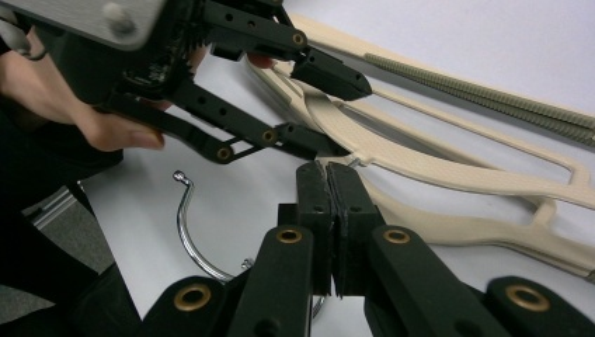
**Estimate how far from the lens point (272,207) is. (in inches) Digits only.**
8.1

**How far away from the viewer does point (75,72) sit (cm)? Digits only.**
11.5

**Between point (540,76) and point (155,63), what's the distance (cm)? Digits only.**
24.2

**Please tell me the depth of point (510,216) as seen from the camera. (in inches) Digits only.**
6.5

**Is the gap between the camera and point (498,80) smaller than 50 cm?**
yes

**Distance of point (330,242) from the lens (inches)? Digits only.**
3.0

